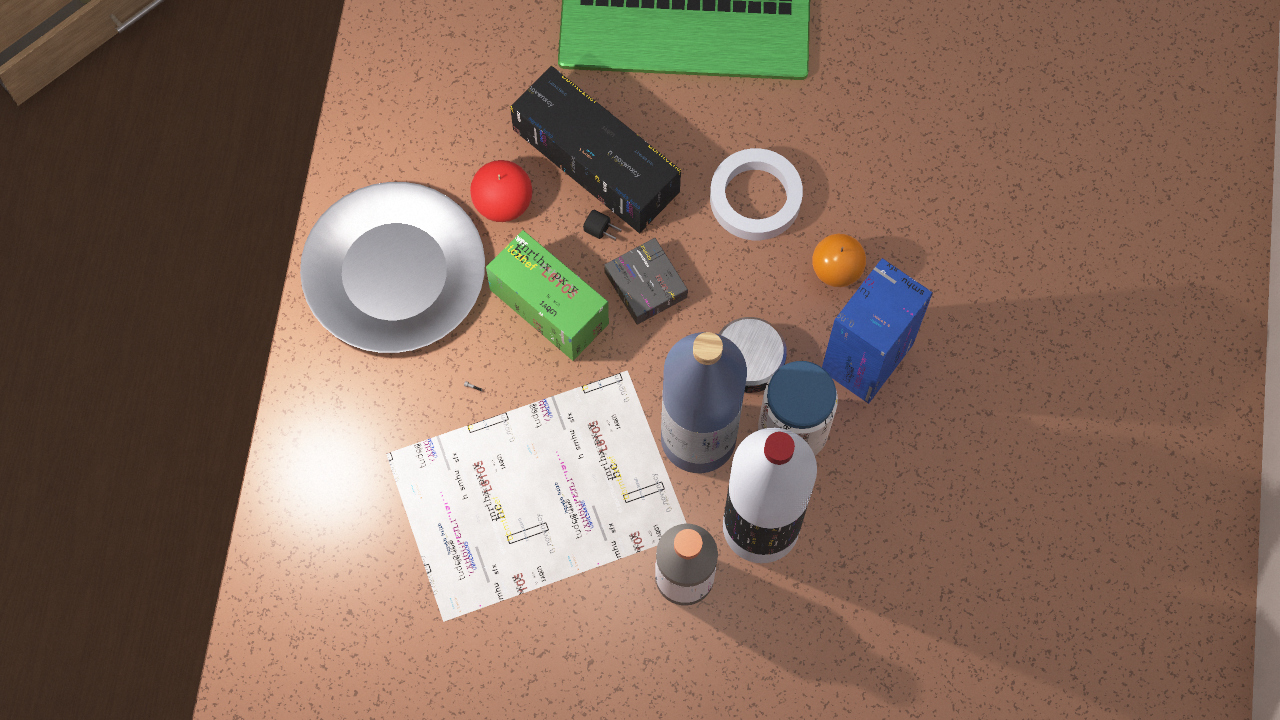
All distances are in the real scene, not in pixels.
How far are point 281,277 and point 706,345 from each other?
4.685 ft

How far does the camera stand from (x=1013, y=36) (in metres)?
2.552

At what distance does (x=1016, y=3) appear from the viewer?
8.422ft

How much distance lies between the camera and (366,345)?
2.391m

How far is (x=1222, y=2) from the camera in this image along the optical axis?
101.13 inches

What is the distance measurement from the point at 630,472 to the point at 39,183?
1494 millimetres

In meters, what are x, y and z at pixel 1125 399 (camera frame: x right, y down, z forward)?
(0.567, 0.046, 2.393)

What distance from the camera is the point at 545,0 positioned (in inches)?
101.02

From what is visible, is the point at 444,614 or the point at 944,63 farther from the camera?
the point at 944,63

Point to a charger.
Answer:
[598,225]

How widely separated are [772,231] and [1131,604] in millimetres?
599

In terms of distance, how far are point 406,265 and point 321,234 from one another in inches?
4.24

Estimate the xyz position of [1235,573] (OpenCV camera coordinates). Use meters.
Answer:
(0.676, 0.242, 2.325)

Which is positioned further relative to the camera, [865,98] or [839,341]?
[865,98]

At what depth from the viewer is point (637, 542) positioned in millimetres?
2334

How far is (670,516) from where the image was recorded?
234.4 centimetres

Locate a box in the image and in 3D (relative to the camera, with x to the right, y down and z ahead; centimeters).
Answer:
[875,330], at (25.7, -3.2, 223.8)

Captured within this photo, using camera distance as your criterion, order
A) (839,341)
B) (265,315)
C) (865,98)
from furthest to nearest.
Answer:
(265,315) > (865,98) > (839,341)

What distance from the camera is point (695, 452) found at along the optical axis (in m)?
2.285
